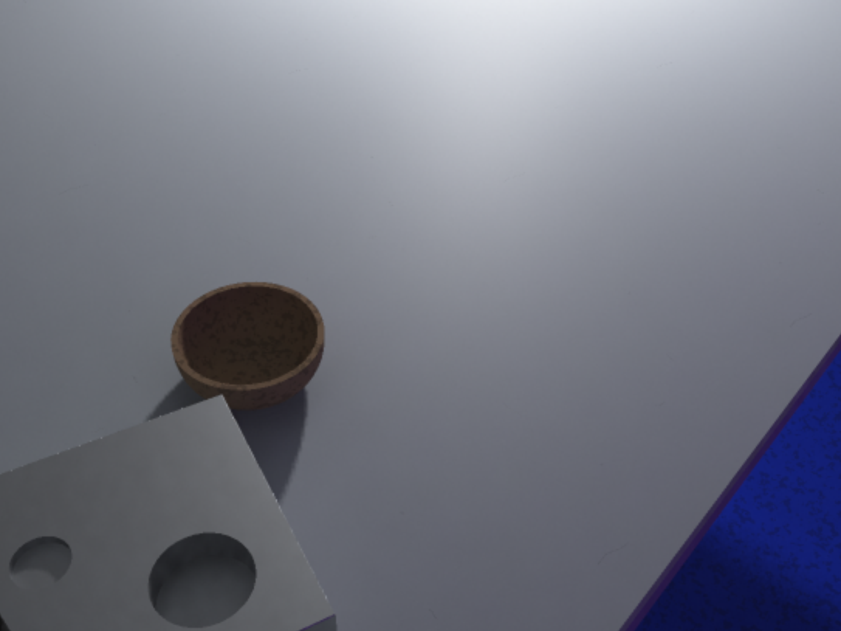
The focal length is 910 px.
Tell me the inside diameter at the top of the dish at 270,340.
~69mm
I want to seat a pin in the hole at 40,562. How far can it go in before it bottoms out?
~5mm
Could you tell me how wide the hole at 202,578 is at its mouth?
~41mm
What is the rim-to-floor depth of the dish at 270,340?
~27mm
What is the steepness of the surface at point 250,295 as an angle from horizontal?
~85 degrees
